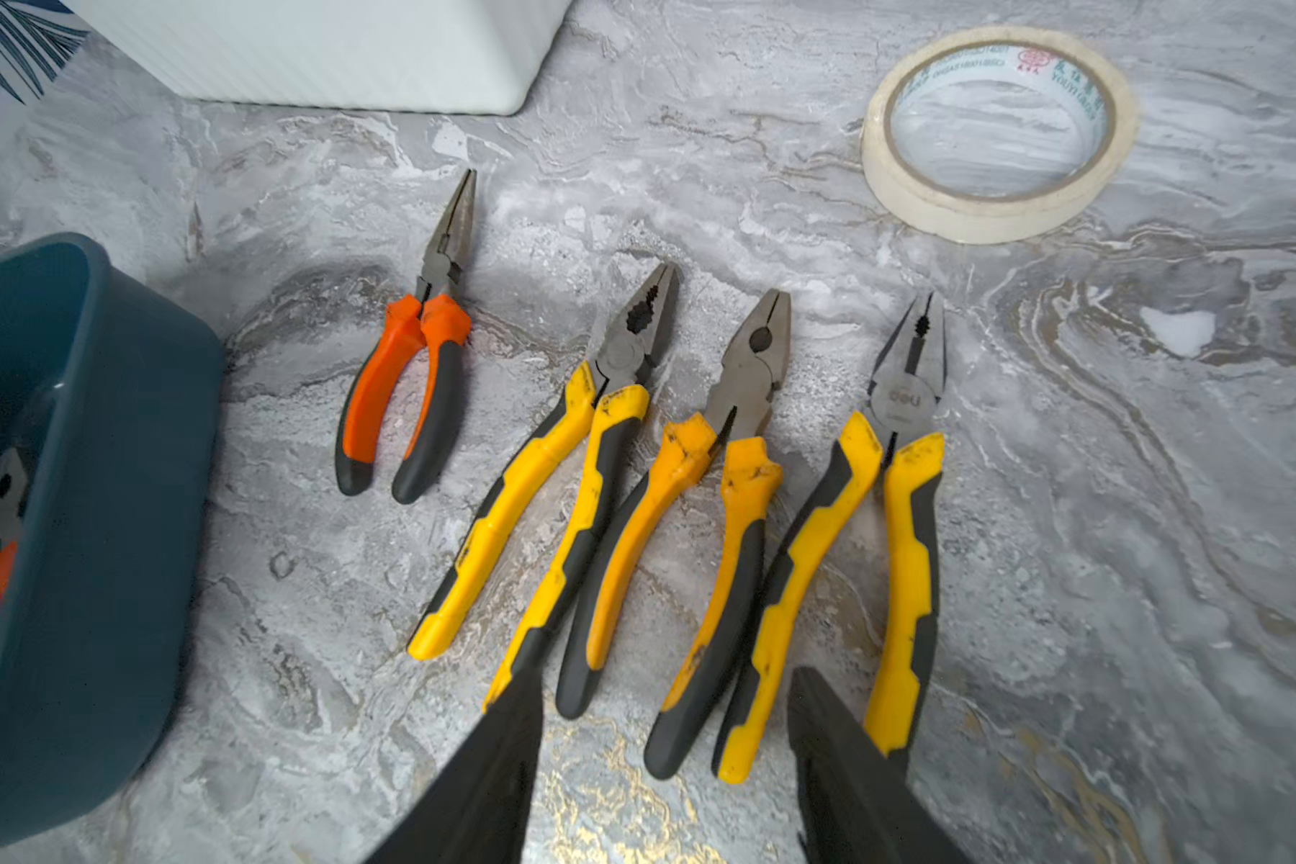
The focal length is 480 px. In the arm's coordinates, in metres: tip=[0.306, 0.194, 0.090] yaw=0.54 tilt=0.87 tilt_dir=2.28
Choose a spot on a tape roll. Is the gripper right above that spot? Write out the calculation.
Tape roll: at (1034, 58)
Where the gripper would land: (711, 676)
Error right in the image ≈ 0.151 m
Error up in the image ≈ 0.237 m
Image right, in the arm's axes = (cos(yaw), sin(yaw)) = (cos(0.54), sin(0.54)) = (0.858, 0.514)
Image up, in the arm's axes = (-sin(yaw), cos(yaw)) = (-0.514, 0.858)
Move = error right · image right + error up · image up = 0.151 · (0.858, 0.514) + 0.237 · (-0.514, 0.858) = (0.008, 0.281) m
Target = tip + move = (0.306, 0.194) + (0.008, 0.281) = (0.314, 0.475) m
Distance to move = √(0.008² + 0.281²) = 0.281 m
Lined up (within 0.02 m)? 0.281 ≥ 0.02, so no
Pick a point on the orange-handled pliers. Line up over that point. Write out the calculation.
Orange-handled pliers: at (425, 319)
Where the gripper would land: (711, 676)
Error right in the image ≈ -0.128 m
Error up in the image ≈ 0.136 m
Image right, in the arm's axes = (cos(yaw), sin(yaw)) = (cos(0.54), sin(0.54)) = (0.858, 0.514)
Image up, in the arm's axes = (-sin(yaw), cos(yaw)) = (-0.514, 0.858)
Move = error right · image right + error up · image up = -0.128 · (0.858, 0.514) + 0.136 · (-0.514, 0.858) = (-0.180, 0.051) m
Target = tip + move = (0.306, 0.194) + (-0.180, 0.051) = (0.126, 0.245) m
Distance to move = √((-0.180)² + 0.051²) = 0.187 m
Lined up before the move (within 0.02 m)? 0.187 ≥ 0.02, so no
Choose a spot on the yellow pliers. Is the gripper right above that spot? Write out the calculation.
Yellow pliers: at (890, 439)
Where the gripper would land: (711, 676)
Error right in the image ≈ 0.066 m
Error up in the image ≈ 0.073 m
Image right, in the arm's axes = (cos(yaw), sin(yaw)) = (cos(0.54), sin(0.54)) = (0.858, 0.514)
Image up, in the arm's axes = (-sin(yaw), cos(yaw)) = (-0.514, 0.858)
Move = error right · image right + error up · image up = 0.066 · (0.858, 0.514) + 0.073 · (-0.514, 0.858) = (0.019, 0.097) m
Target = tip + move = (0.306, 0.194) + (0.019, 0.097) = (0.325, 0.291) m
Distance to move = √(0.019² + 0.097²) = 0.099 m
Lined up (within 0.02 m)? 0.099 ≥ 0.02, so no
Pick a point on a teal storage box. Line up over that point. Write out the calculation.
Teal storage box: at (108, 355)
Where the gripper would land: (711, 676)
Error right in the image ≈ -0.260 m
Error up in the image ≈ 0.114 m
Image right, in the arm's axes = (cos(yaw), sin(yaw)) = (cos(0.54), sin(0.54)) = (0.858, 0.514)
Image up, in the arm's axes = (-sin(yaw), cos(yaw)) = (-0.514, 0.858)
Move = error right · image right + error up · image up = -0.260 · (0.858, 0.514) + 0.114 · (-0.514, 0.858) = (-0.282, -0.036) m
Target = tip + move = (0.306, 0.194) + (-0.282, -0.036) = (0.024, 0.158) m
Distance to move = √((-0.282)² + (-0.036)²) = 0.284 m
Lined up before the move (within 0.02 m)? 0.284 ≥ 0.02, so no
